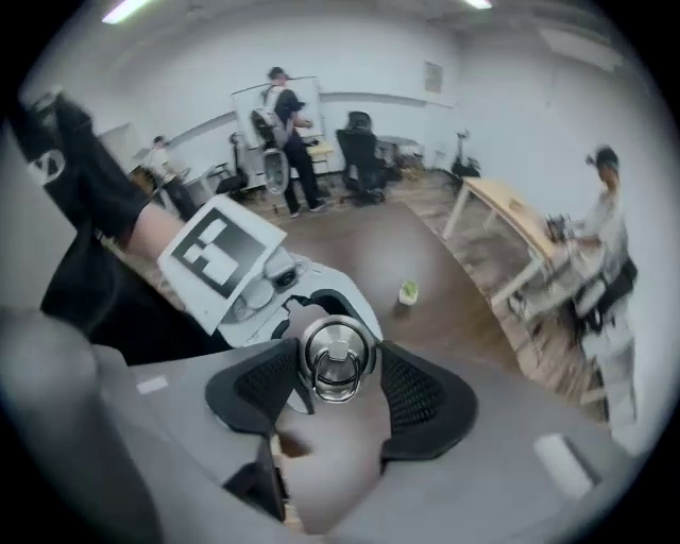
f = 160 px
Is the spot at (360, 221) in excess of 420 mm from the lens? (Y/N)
Y.
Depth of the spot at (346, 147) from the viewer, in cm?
150 cm.
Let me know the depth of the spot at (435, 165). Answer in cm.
329 cm.
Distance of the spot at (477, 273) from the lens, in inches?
59 in.
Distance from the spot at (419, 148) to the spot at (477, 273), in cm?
304 cm.
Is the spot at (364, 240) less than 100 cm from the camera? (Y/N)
Y.
